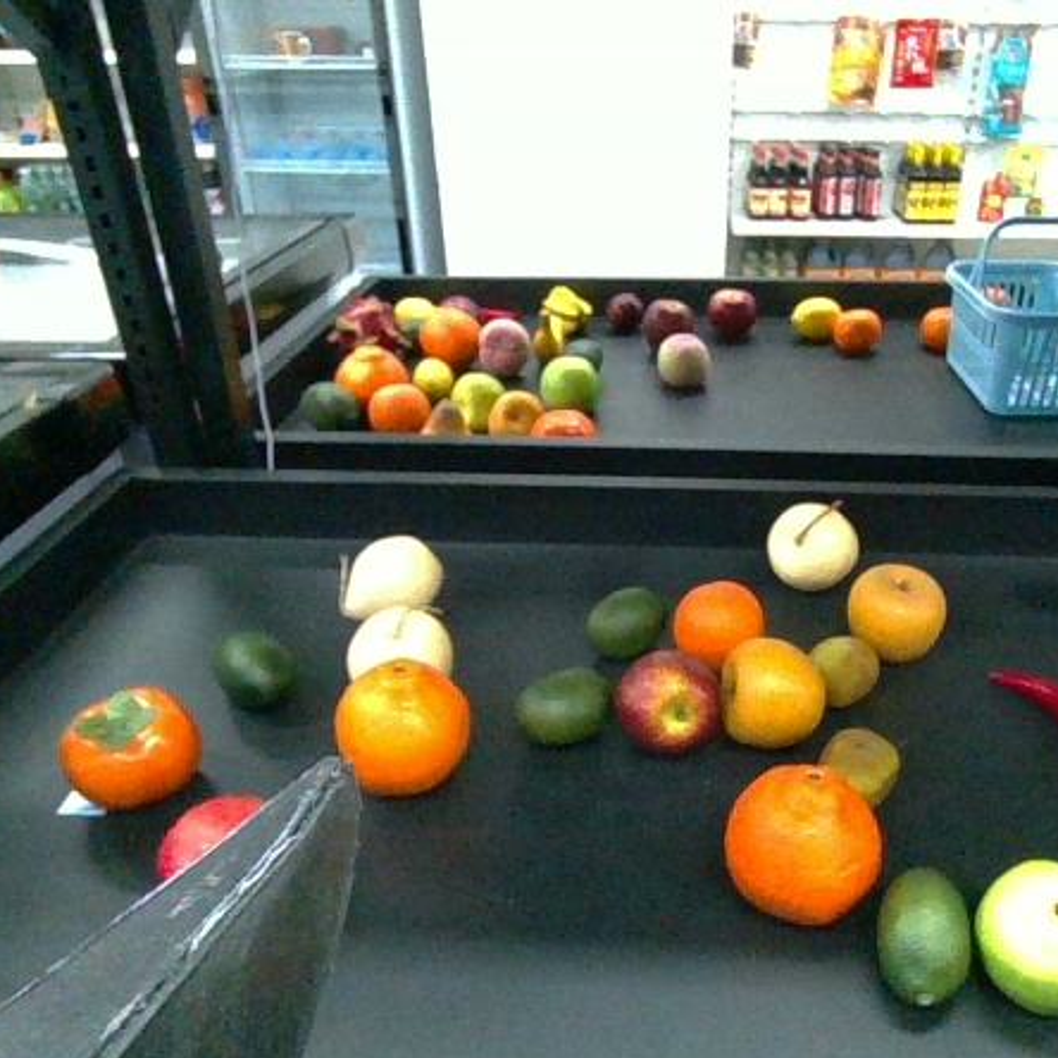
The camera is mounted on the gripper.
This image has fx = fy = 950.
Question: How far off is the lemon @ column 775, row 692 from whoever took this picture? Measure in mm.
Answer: 701 millimeters

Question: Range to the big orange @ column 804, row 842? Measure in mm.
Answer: 562 millimeters

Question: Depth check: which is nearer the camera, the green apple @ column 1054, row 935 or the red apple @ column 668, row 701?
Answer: the green apple

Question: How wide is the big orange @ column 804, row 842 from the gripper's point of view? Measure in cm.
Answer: 9.5 centimeters

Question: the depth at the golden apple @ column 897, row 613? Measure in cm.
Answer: 80.5 centimeters

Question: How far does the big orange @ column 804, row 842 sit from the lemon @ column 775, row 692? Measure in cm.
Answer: 15.7 centimeters

